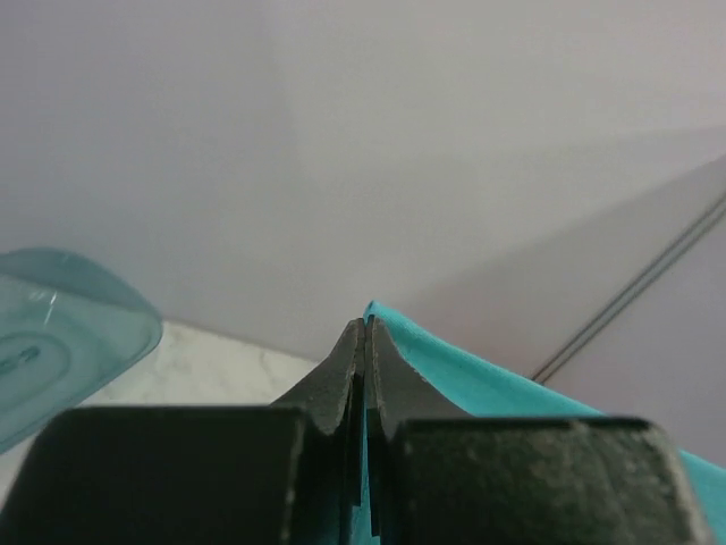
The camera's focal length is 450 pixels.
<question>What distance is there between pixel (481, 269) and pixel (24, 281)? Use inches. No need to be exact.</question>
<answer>31</answer>
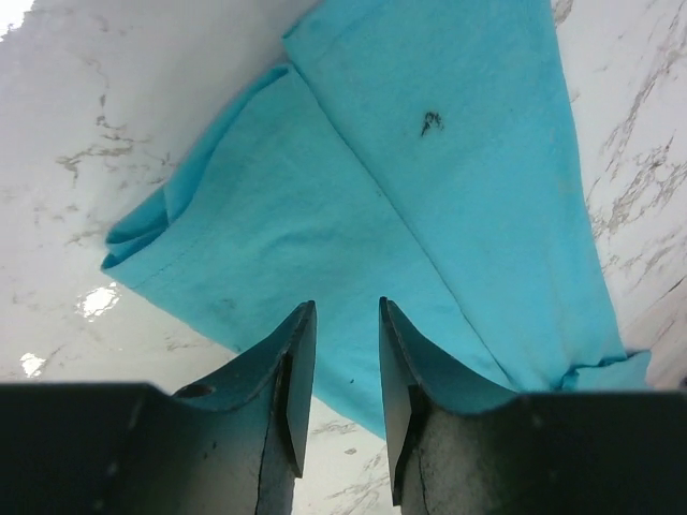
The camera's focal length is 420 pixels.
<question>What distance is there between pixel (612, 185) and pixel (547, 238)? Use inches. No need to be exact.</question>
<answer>2</answer>
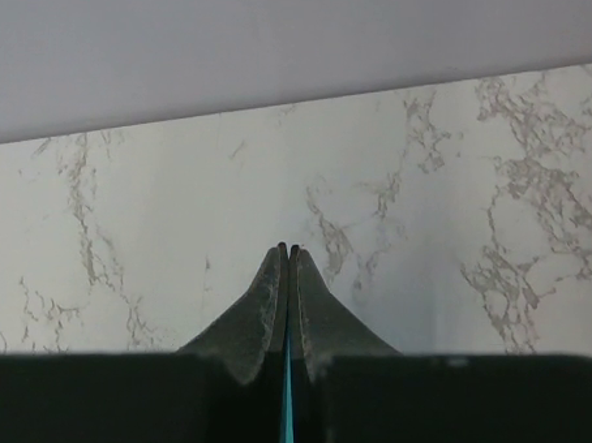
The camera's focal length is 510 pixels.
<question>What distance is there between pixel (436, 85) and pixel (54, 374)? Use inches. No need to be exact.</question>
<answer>10</answer>
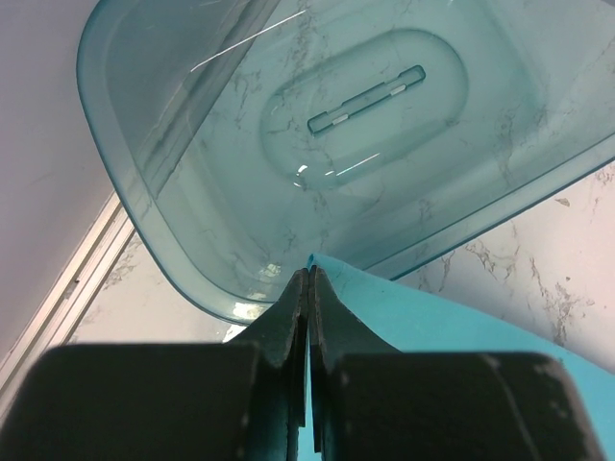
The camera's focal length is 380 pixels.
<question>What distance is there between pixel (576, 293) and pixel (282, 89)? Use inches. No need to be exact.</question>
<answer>11</answer>
